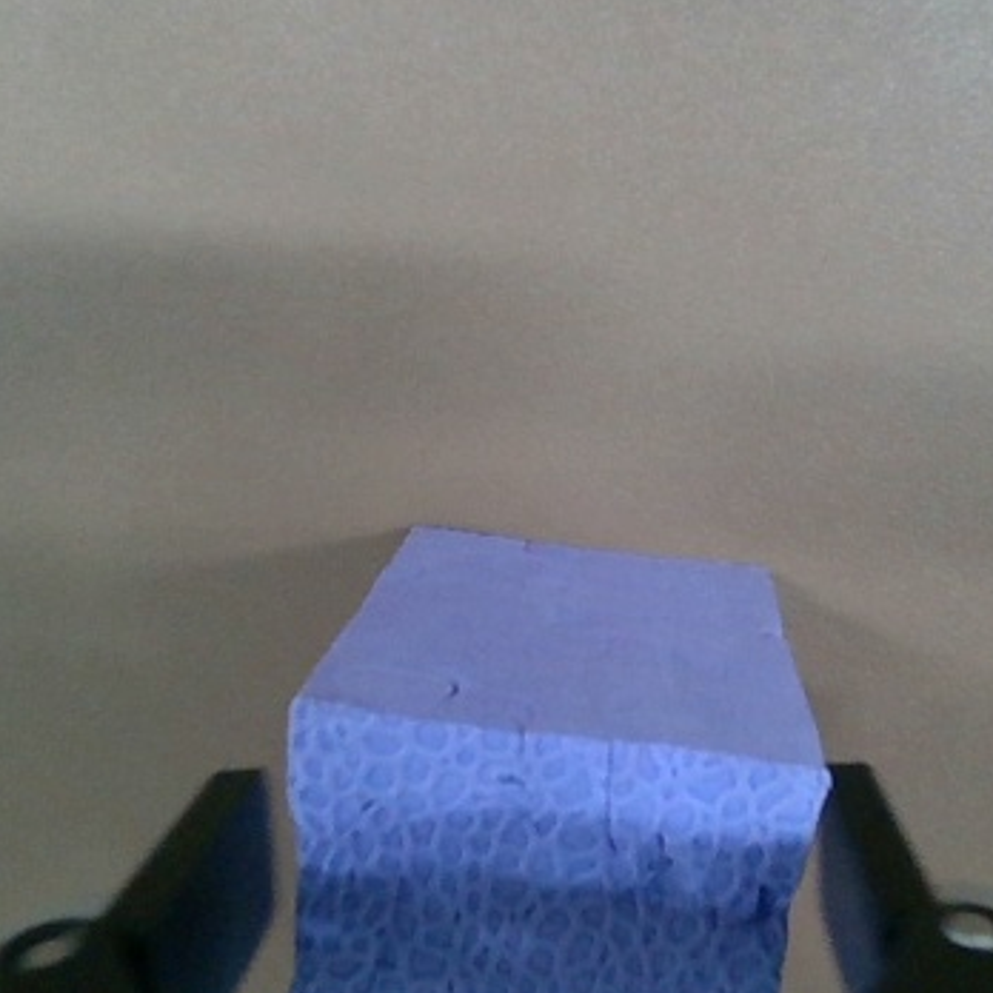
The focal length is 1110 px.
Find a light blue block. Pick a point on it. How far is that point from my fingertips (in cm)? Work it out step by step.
Where the fingertips would meet: pixel (547, 794), depth ~ 16.4 cm
Light blue block: pixel (560, 780), depth ~ 12.6 cm
Ahead = object depth - fingertip depth = 12.6 - 16.4 = -3.8 cm
Right of the fingertips ~ 0.4 cm
Down from the fingertips ~ -1.5 cm
Straight-line distance = sqrt(ahead**2 + right**2 + down**2) = sqrt((-3.8)**2 + 0.4**2 + (-1.5)**2) = 4.1 cm
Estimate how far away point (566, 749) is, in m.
0.126
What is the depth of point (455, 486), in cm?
18.0
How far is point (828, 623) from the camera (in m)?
0.182
